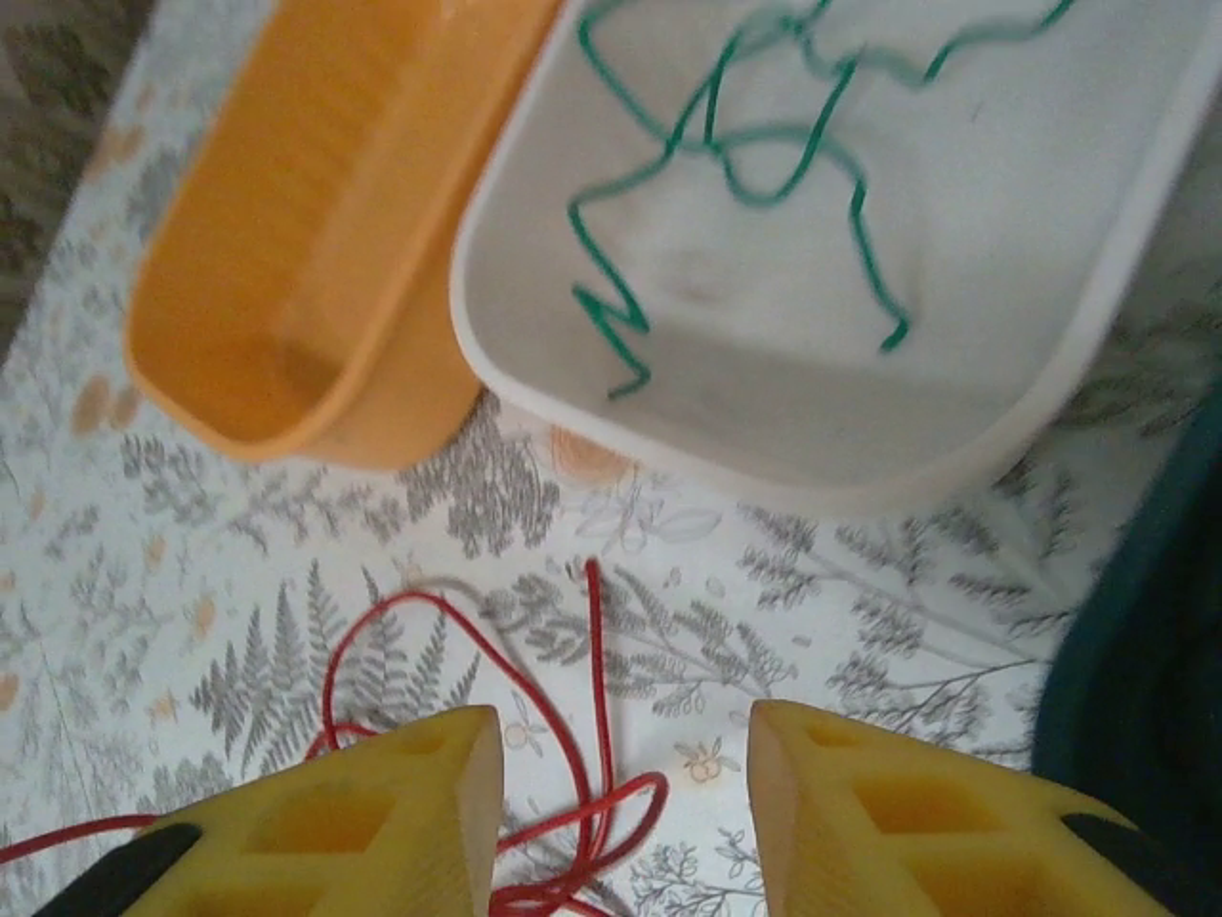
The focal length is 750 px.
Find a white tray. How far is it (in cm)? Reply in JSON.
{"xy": [802, 449], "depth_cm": 21.2}
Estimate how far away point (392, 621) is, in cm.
27.5
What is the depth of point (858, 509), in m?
0.139
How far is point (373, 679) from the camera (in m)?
0.272
